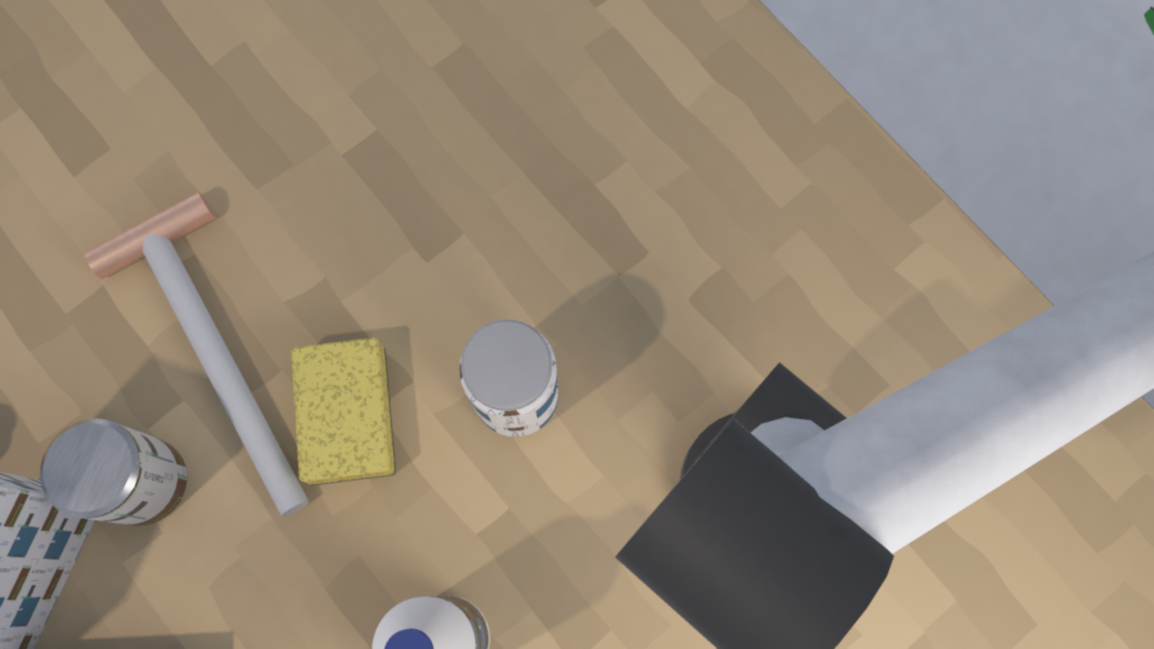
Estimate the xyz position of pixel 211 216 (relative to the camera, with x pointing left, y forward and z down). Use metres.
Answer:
(0.322, 0.949, -0.095)

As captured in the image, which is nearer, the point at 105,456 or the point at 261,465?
the point at 105,456

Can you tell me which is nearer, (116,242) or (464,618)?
(464,618)

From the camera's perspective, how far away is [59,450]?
805 millimetres

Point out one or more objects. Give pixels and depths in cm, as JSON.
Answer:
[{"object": "can", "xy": [112, 473], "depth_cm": 80.1}, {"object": "jar", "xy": [510, 377], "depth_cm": 79.3}]

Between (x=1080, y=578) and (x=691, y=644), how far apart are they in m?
0.327

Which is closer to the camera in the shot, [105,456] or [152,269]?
[105,456]

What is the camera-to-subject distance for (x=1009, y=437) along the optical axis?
55.0 centimetres

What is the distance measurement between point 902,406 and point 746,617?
146mm

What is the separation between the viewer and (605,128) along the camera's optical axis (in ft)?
3.235

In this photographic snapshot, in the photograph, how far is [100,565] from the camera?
892mm

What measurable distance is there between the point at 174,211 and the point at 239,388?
0.170 m

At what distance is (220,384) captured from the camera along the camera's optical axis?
0.904m

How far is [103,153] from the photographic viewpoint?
980 millimetres

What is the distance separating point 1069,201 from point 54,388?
5.482 ft

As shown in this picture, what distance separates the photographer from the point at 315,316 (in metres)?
0.943

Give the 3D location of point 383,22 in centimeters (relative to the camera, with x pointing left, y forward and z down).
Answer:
(18.2, 101.2, -28.4)

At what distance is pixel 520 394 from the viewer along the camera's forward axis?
0.790 m
